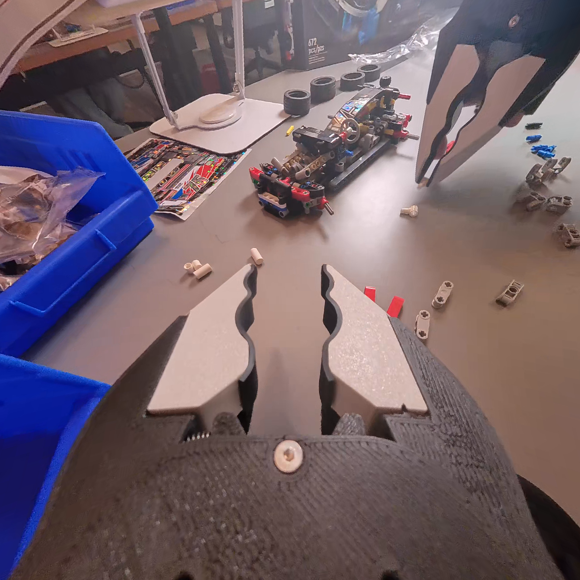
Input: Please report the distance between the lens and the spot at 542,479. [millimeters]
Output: It's about 127 mm away.
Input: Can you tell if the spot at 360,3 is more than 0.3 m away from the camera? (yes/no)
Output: yes
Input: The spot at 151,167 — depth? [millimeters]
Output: It's about 361 mm away.
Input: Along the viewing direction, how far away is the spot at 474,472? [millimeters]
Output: That's 52 mm.
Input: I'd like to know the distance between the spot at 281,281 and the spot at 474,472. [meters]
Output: Straight line: 0.179 m.
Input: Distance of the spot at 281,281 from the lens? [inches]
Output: I'd say 8.6 in.
